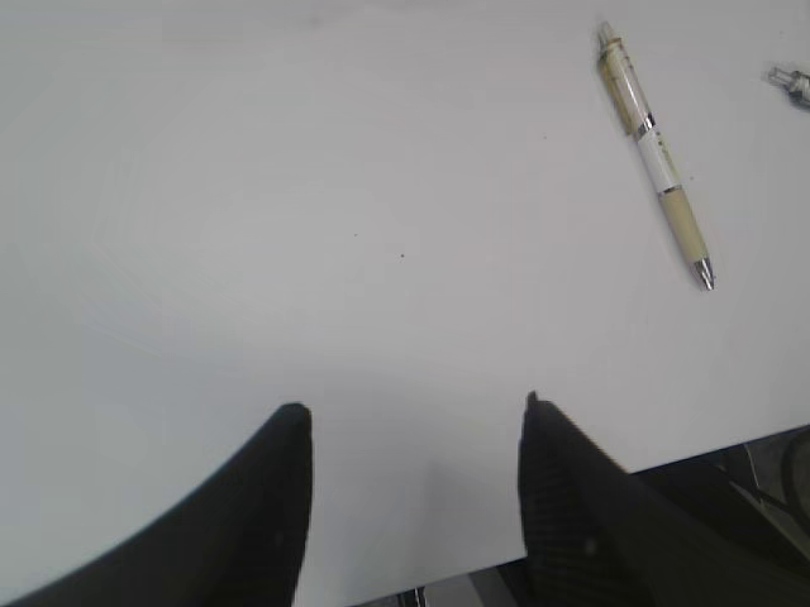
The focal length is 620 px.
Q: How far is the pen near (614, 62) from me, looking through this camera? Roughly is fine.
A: It's about 32 cm away.
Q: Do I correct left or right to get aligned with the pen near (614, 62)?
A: right
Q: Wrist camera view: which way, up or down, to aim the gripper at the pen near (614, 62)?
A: It's up.
